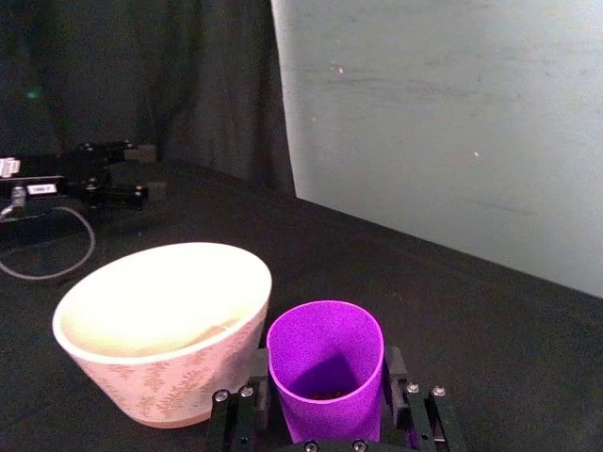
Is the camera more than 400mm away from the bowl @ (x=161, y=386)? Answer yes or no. No
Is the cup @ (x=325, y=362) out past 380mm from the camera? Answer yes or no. No
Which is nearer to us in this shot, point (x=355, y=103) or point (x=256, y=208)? point (x=256, y=208)
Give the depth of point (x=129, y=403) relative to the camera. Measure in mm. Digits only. 209
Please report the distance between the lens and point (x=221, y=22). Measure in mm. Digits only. 849
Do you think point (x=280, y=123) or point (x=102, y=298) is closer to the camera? point (x=102, y=298)
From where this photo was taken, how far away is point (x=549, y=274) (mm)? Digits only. 645
